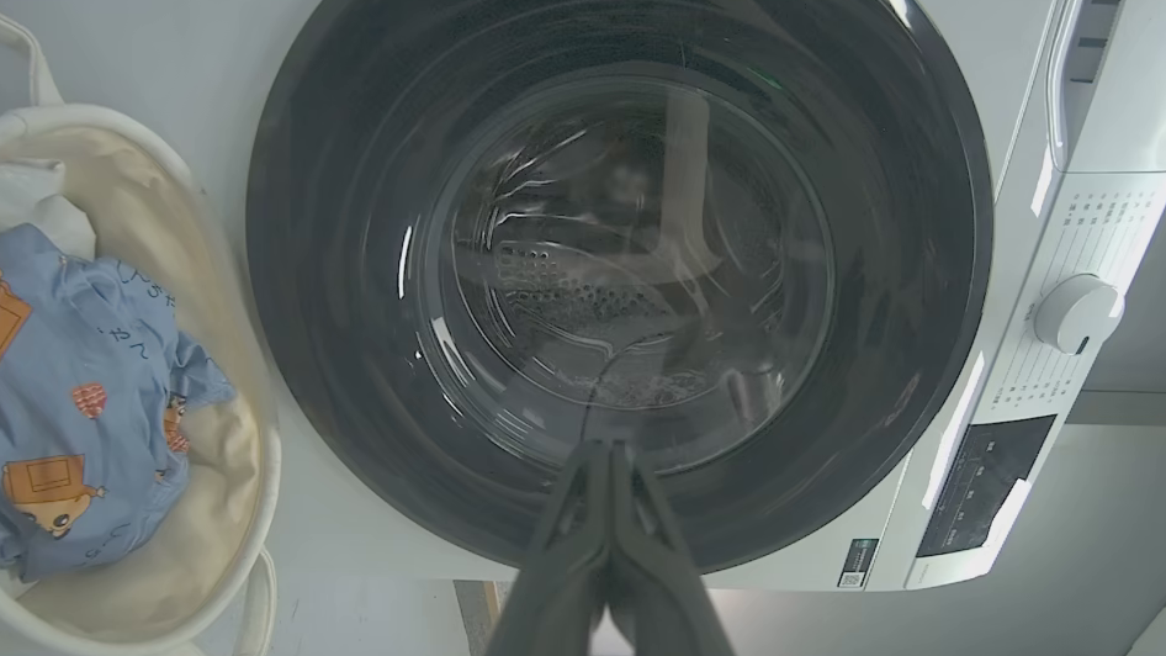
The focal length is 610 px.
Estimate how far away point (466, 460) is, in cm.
48.9
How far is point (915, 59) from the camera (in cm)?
32.6
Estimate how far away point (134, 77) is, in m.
0.369
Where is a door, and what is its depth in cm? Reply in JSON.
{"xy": [625, 258], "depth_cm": 46.4}
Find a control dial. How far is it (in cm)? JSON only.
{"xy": [1076, 313], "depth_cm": 41.3}
